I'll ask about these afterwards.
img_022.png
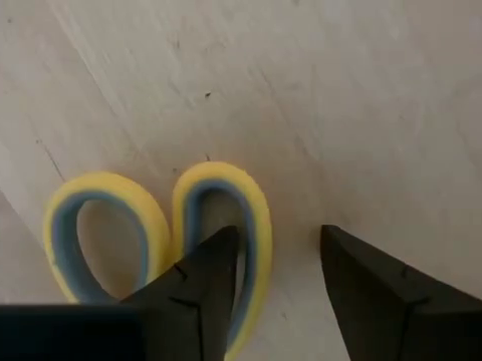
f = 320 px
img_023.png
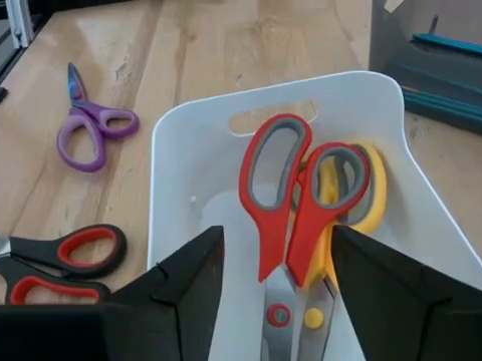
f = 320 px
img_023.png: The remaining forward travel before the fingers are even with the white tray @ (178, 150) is 9.1 cm.
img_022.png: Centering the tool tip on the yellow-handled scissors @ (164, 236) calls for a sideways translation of 3.4 cm to the left.
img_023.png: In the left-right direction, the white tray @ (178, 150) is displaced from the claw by 5.1 cm to the left.
